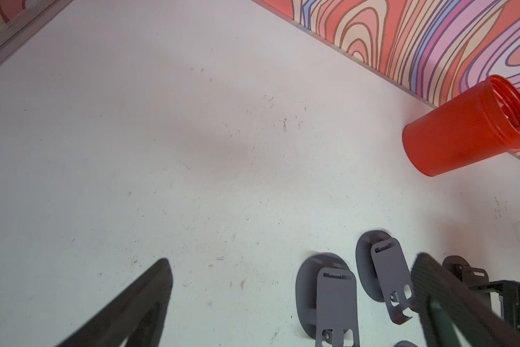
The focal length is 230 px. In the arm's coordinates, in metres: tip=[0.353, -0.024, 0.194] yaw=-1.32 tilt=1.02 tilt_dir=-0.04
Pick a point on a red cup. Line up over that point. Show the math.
Red cup: at (467, 131)
Where the gripper would land: (210, 272)
Gap right in the picture: about 0.338 m
Gap up in the picture: about 0.174 m
Picture right, in the arm's axes = (cos(yaw), sin(yaw)) = (cos(-1.32), sin(-1.32)) = (0.248, -0.969)
Picture up, in the arm's axes = (-sin(yaw), cos(yaw)) = (0.969, 0.248)
Move = gap right * picture right + gap up * picture up = 0.338 * (0.248, -0.969) + 0.174 * (0.969, 0.248) = (0.252, -0.284) m
Goal = tip + move = (0.353, -0.024) + (0.252, -0.284) = (0.605, -0.308) m
Distance to move = sqrt(0.252^2 + (-0.284)^2) = 0.380 m
Lined up to begin with (within 0.02 m)? 0.380 >= 0.02, so no
